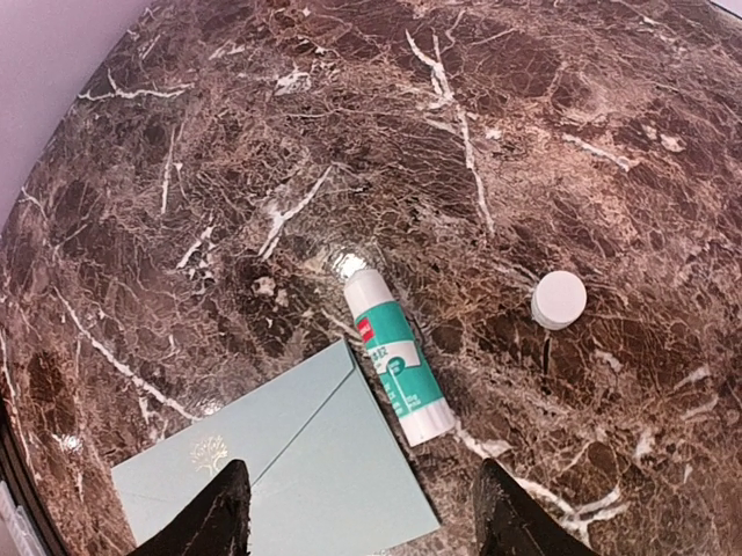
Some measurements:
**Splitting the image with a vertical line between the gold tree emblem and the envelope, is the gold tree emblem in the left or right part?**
Left.

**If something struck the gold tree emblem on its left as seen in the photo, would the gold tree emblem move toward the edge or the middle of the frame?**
The middle.

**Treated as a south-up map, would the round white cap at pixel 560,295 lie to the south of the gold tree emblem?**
Yes.

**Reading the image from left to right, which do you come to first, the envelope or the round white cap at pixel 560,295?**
The envelope.

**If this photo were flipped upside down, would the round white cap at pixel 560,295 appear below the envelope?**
Yes.

